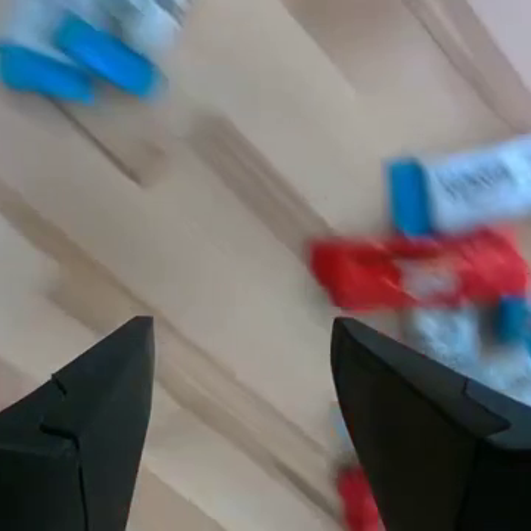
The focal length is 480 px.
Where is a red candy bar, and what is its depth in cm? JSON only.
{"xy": [400, 273], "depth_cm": 19.2}
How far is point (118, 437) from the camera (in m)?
0.074
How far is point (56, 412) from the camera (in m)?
0.063
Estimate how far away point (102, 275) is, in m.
0.192
